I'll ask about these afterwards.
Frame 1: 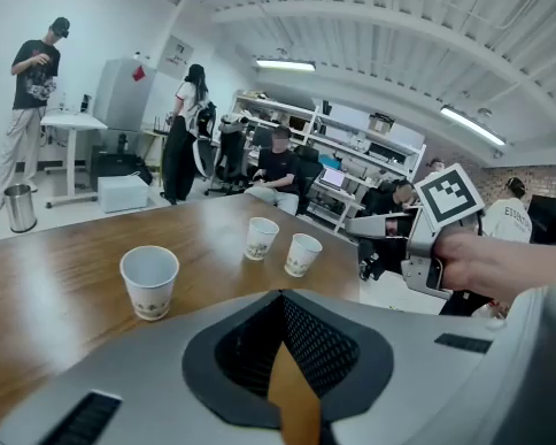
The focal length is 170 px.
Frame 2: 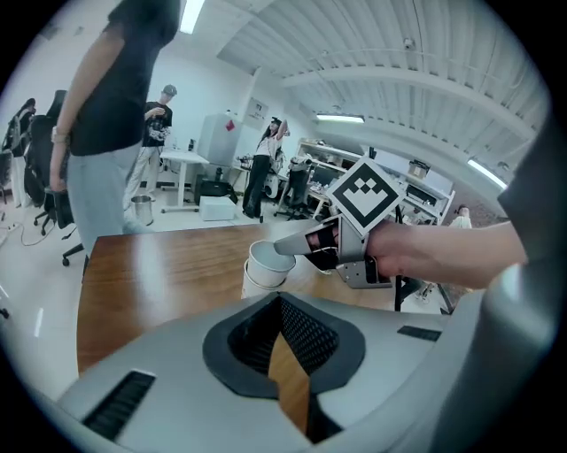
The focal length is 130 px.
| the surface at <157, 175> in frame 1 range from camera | 2.30 m. |
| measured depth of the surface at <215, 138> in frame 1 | 3.21 m. |
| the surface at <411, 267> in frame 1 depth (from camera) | 0.18 m. |
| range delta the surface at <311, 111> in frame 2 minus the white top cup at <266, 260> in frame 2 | 3.00 m. |
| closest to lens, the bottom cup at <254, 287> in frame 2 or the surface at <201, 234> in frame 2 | The bottom cup at <254, 287> in frame 2. |
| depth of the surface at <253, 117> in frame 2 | 2.25 m. |
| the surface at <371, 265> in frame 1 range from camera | 1.85 m. |
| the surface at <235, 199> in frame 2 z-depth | 2.46 m. |
